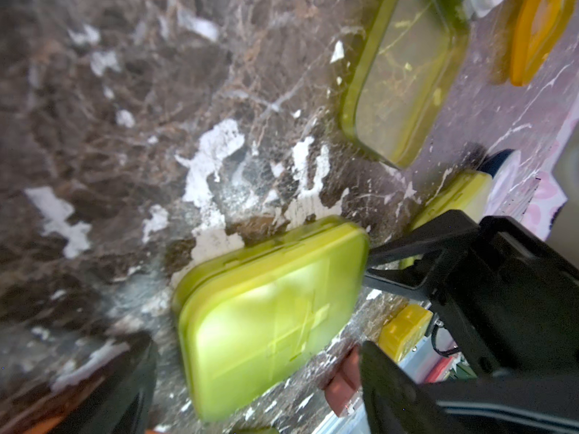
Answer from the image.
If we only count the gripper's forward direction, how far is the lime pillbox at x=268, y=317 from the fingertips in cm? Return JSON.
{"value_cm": 0.6}
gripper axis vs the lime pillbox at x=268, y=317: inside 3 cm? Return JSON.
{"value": true}
